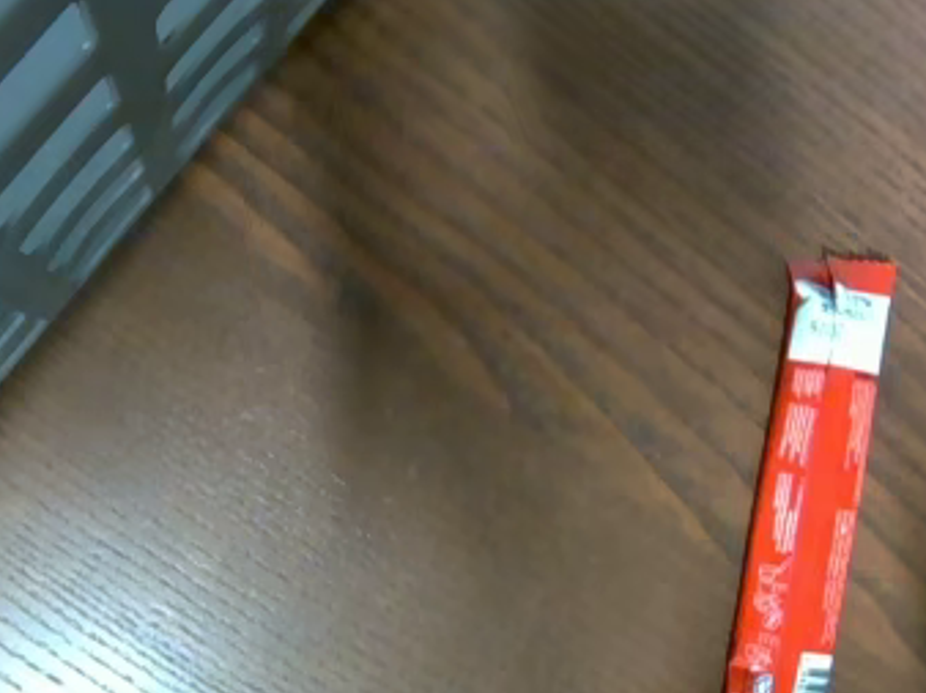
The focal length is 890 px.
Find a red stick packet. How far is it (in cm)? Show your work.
Position in the image: (842, 286)
Opposite edges: (758, 509), (856, 525)
Apparent size = √((856 - 758)² + (525 - 509)²) = 99 px
True size ≈ 2.9 cm
Depth = focal length × true size / apparent size = 890 × 2.9 / 99 = 26.1 cm
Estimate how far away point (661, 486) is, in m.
0.262
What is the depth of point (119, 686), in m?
0.241
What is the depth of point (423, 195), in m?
0.252
